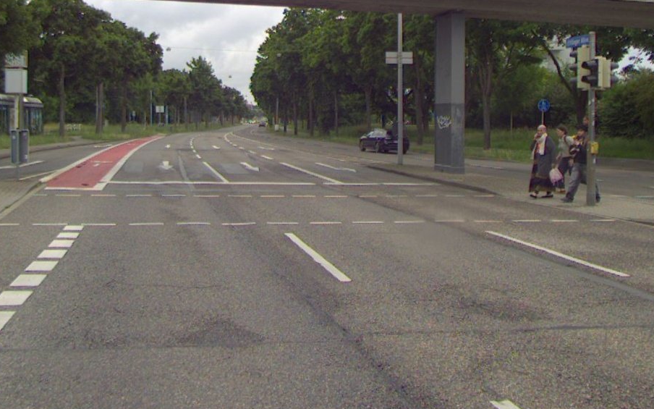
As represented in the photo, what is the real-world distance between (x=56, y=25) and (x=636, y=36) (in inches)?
1377

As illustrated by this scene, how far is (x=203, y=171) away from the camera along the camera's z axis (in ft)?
64.3

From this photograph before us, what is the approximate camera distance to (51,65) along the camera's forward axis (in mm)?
47964

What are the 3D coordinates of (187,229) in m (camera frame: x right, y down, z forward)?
(-1.88, 0.32, 9.53)

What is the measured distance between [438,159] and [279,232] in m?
14.3

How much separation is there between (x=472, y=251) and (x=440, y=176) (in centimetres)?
1162

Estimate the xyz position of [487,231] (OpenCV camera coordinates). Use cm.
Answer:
(217, 33, 1019)

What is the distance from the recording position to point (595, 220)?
1171cm

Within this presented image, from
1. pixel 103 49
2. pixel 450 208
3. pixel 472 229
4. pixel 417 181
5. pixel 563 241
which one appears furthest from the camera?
pixel 103 49

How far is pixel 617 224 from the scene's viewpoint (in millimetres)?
11252

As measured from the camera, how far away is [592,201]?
47.5ft

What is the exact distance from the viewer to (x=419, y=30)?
139 ft

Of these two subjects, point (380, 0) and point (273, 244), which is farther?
point (380, 0)

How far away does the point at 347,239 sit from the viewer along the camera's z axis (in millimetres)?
9141

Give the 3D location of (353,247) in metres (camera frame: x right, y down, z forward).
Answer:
(0.29, 0.48, 8.59)

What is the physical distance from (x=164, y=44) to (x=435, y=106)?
5254cm

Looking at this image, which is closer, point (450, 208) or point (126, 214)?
point (126, 214)

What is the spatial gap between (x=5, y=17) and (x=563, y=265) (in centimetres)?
3002

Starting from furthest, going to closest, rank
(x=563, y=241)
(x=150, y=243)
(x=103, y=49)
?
(x=103, y=49) → (x=563, y=241) → (x=150, y=243)

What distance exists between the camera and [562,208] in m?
13.3

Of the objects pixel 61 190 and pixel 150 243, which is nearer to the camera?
pixel 150 243

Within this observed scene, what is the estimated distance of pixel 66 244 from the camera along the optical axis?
321 inches

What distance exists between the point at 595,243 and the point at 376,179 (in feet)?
30.6
